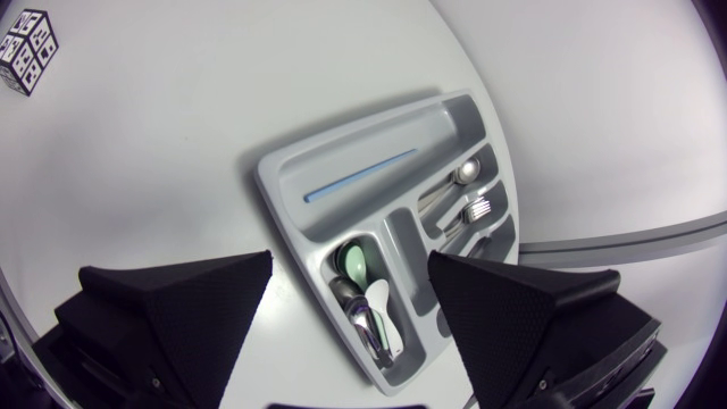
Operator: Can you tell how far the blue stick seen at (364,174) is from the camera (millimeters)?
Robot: Roughly 278 mm from the viewpoint.
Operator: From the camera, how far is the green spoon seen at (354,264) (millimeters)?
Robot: The green spoon seen at (354,264) sits about 235 mm away.
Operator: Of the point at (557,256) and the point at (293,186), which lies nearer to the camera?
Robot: The point at (293,186) is nearer.
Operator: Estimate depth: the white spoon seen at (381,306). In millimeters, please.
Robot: I'd estimate 241 mm.
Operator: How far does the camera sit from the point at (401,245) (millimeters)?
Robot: Maybe 275 mm.
